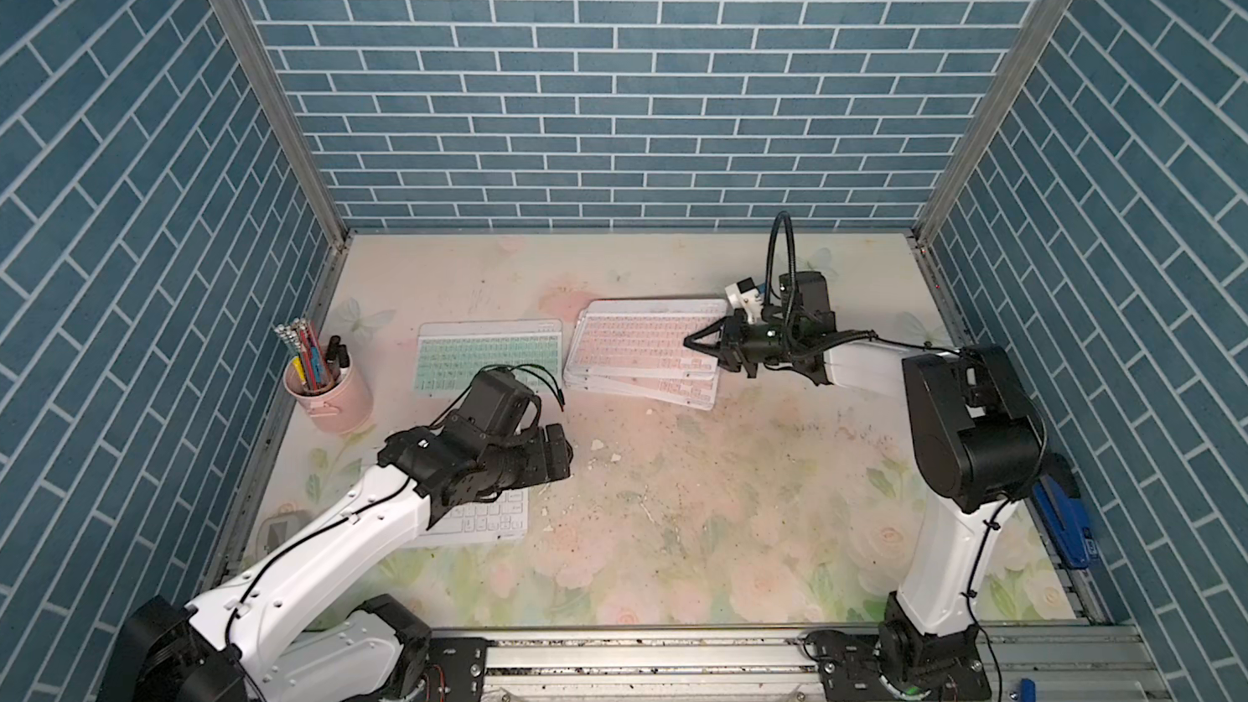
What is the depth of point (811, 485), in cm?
90.7
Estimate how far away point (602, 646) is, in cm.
78.4
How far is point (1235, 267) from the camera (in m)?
0.652
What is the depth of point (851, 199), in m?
1.220
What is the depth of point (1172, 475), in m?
0.727
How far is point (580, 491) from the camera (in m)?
0.902
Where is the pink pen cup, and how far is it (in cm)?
(346, 407), 90.7 cm
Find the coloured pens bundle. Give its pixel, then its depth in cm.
(318, 366), 88.6 cm
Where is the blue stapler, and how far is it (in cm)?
(1062, 515), 88.7 cm
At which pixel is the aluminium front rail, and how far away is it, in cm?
(761, 673), 76.6 cm
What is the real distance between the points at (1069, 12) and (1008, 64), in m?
0.104
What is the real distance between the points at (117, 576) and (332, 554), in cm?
43.3
